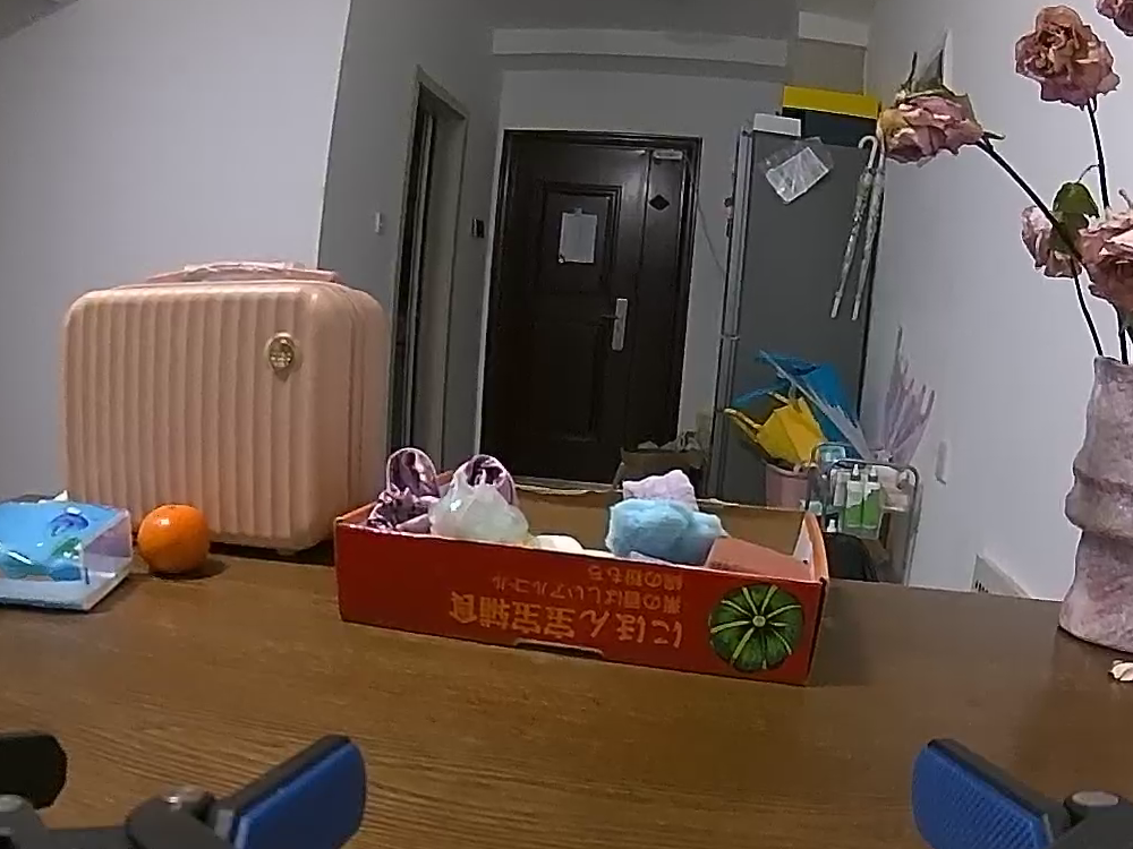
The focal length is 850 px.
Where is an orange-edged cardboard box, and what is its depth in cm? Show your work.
Pixel: (743, 616)
Opposite edges: (335, 544), (822, 600)
Apparent size = sqrt((822 - 335)^2 + (600 - 544)^2) = 490 px
Actual size: about 32.9 cm
Distance = focal length * actual size / apparent size = 850 * 32.9 / 490 = 57.1 cm
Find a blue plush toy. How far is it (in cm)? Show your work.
Pixel: (681, 533)
Opposite edges: (608, 523), (717, 538)
Apparent size = sqrt((717 - 608)^2 + (538 - 523)^2) = 110 px
Actual size: about 8.0 cm
Distance = focal length * actual size / apparent size = 850 * 8.0 / 110 = 61.8 cm
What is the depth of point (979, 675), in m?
0.57
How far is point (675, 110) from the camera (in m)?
4.55
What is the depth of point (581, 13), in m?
3.98
